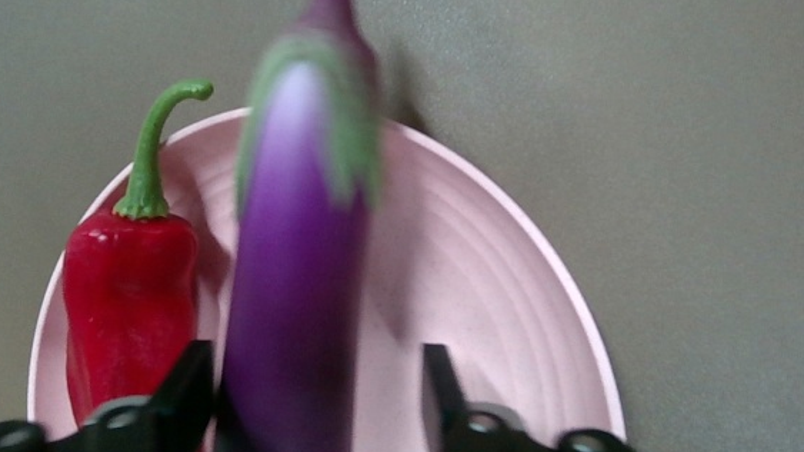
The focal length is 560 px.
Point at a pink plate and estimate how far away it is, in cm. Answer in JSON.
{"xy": [466, 275], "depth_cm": 17.3}
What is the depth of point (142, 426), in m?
0.11
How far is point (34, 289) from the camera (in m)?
0.24
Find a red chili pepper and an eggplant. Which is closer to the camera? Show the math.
Red chili pepper: pixel (133, 252), depth ≈ 17.7 cm
Eggplant: pixel (310, 160), depth ≈ 13.6 cm
Compare the depths: 13.6 < 17.7
Closer: eggplant
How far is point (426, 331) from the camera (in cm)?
17.8
